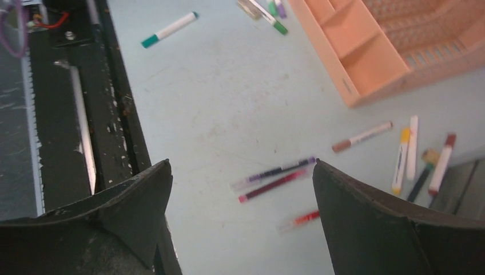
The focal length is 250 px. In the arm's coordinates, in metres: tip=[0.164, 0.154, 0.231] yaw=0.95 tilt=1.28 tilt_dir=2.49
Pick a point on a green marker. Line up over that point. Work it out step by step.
Green marker: at (278, 26)
Going straight down, the gripper lands at: (229, 208)
Offset right in the picture ≈ 0.090 m
Offset up in the picture ≈ 0.346 m
Picture right, in the arm's axes = (cos(yaw), sin(yaw)) = (cos(0.95), sin(0.95)) = (0.582, 0.813)
Picture up, in the arm's axes = (-sin(yaw), cos(yaw)) = (-0.813, 0.582)
Move = offset right * picture right + offset up * picture up = 0.090 * (0.582, 0.813) + 0.346 * (-0.813, 0.582) = (-0.229, 0.275) m
Target = tip + move = (0.164, 0.154) + (-0.229, 0.275) = (-0.065, 0.429) m
Length of the move = sqrt((-0.229)^2 + 0.275^2) = 0.358 m
Lined up to begin with (within 0.02 m)? 0.358 >= 0.02, so no
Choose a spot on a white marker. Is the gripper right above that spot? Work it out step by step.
White marker: at (191, 17)
Going straight down, the gripper lands at: (229, 208)
Offset right in the picture ≈ -0.082 m
Offset up in the picture ≈ 0.354 m
Picture right, in the arm's axes = (cos(yaw), sin(yaw)) = (cos(0.95), sin(0.95)) = (0.582, 0.813)
Picture up, in the arm's axes = (-sin(yaw), cos(yaw)) = (-0.813, 0.582)
Move = offset right * picture right + offset up * picture up = -0.082 * (0.582, 0.813) + 0.354 * (-0.813, 0.582) = (-0.336, 0.139) m
Target = tip + move = (0.164, 0.154) + (-0.336, 0.139) = (-0.172, 0.293) m
Length of the move = sqrt((-0.336)^2 + 0.139^2) = 0.364 m
Lined up (within 0.02 m)? 0.364 >= 0.02, so no
